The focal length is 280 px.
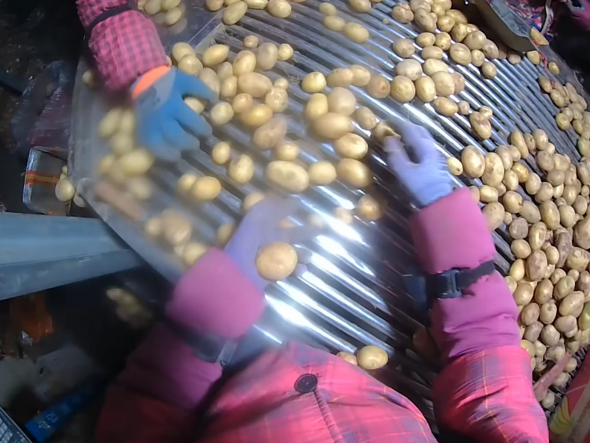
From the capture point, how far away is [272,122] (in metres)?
0.389

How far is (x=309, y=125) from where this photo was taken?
1.329 ft

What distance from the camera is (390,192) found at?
1.366 ft

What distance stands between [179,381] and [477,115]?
24.12 inches

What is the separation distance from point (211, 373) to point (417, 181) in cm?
32.3

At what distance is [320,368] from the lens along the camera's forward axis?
0.725 ft

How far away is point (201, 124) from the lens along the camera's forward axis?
0.384 metres

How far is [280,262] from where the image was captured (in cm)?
32.5

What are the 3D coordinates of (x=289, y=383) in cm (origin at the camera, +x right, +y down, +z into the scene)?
(-0.5, 14.0, 21.1)

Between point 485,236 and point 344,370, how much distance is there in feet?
0.696

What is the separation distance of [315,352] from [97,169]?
0.432 meters

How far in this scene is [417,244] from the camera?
12.15 inches

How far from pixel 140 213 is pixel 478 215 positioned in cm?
45.9

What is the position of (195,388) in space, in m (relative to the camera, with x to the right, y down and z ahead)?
(-0.110, 0.186, 0.254)

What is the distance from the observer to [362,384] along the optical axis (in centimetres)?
20.2

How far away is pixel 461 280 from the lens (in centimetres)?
26.9

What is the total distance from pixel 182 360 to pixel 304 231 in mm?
245

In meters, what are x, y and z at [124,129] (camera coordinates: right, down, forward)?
(-0.296, -0.159, 0.395)
